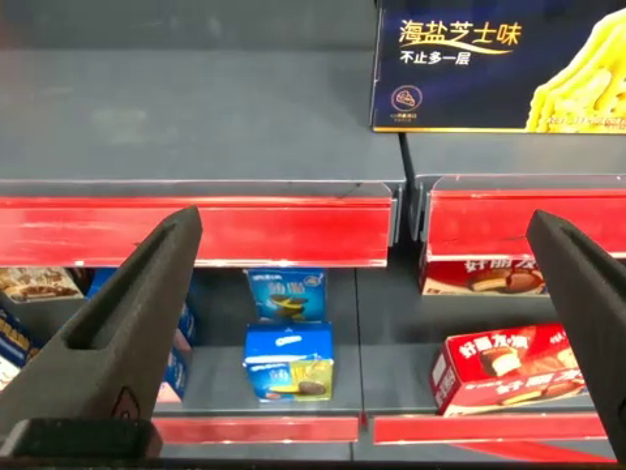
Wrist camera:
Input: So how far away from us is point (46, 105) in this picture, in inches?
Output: 11.9 inches.
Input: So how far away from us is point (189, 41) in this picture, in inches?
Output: 13.7 inches.
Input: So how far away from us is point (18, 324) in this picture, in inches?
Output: 22.2 inches.
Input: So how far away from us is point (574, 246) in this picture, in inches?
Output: 3.9 inches.
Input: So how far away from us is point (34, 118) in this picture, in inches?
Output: 11.5 inches.
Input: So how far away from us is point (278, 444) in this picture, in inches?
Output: 23.4 inches.
